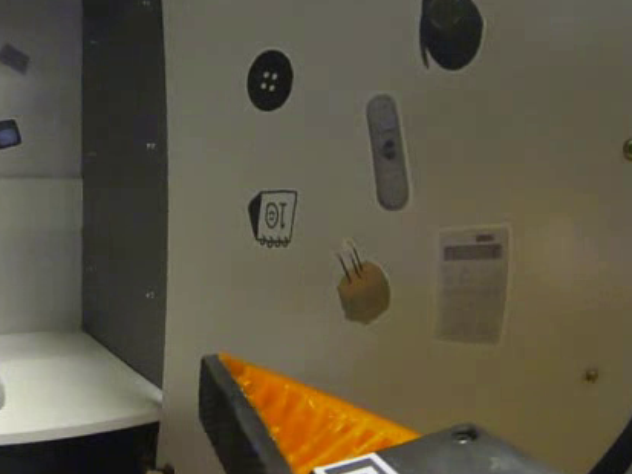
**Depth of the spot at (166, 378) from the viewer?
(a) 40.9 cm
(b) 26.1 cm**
a

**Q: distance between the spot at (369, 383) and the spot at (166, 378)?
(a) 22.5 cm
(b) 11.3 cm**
a

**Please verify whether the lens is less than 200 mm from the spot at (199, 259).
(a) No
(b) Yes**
a

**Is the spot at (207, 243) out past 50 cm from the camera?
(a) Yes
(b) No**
b

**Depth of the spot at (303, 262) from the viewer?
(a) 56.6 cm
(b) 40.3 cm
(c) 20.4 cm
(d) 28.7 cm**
d

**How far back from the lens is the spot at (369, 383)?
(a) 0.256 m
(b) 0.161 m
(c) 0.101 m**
a

